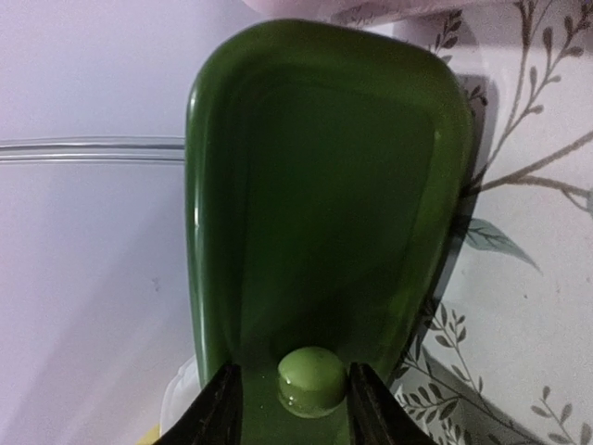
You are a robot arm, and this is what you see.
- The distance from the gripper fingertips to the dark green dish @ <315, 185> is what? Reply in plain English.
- The separation between the fingertips and the dark green dish @ <315, 185> measures 63 millimetres.
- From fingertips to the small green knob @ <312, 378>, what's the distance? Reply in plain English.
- The small green knob @ <312, 378> is located 15 millimetres from the end effector's fingertips.
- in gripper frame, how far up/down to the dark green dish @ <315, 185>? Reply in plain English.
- The gripper's vertical error to the dark green dish @ <315, 185>, expressed in its own frame, is 62 millimetres up.
